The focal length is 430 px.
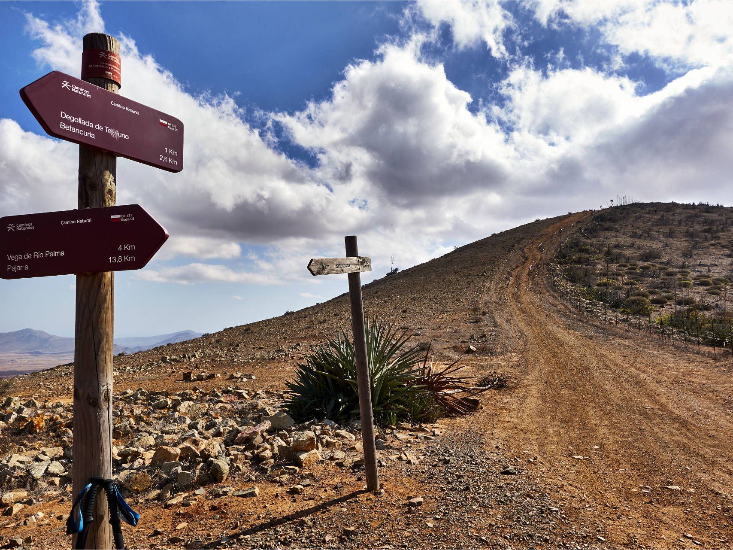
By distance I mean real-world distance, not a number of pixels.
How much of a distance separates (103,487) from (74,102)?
2451 mm

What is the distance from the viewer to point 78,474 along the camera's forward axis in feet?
8.94

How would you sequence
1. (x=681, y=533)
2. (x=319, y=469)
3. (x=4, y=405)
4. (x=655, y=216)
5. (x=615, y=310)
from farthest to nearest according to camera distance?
(x=655, y=216), (x=615, y=310), (x=4, y=405), (x=319, y=469), (x=681, y=533)

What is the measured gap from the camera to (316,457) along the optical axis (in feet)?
18.1

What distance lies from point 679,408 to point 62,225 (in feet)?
33.4

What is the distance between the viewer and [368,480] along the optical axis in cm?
466

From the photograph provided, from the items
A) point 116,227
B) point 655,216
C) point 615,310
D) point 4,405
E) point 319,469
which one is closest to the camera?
point 116,227

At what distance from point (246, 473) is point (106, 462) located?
268 cm

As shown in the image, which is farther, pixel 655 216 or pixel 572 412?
pixel 655 216

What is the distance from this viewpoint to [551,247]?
40954 millimetres

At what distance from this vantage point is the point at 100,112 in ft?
9.32

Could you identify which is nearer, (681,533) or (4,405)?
(681,533)

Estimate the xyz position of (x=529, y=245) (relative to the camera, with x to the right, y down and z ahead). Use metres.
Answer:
(16.00, -2.84, 43.08)

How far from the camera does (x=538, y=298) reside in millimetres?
25542

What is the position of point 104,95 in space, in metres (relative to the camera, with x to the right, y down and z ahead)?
(-1.74, -1.19, 2.85)

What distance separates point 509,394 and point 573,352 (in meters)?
5.84

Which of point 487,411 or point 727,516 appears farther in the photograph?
point 487,411

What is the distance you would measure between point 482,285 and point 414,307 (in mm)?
6538

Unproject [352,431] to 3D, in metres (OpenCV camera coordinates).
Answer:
(-0.22, 2.45, 6.78)

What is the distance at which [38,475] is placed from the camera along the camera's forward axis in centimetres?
519

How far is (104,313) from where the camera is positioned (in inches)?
110

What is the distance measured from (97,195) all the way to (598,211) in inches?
2611

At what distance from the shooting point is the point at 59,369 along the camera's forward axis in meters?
18.1
